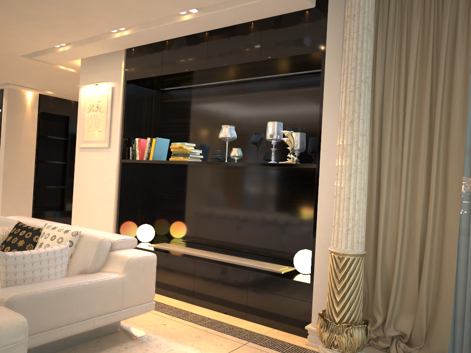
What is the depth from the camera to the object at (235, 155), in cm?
406.9
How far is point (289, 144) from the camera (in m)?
3.511
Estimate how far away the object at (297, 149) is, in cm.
379.4
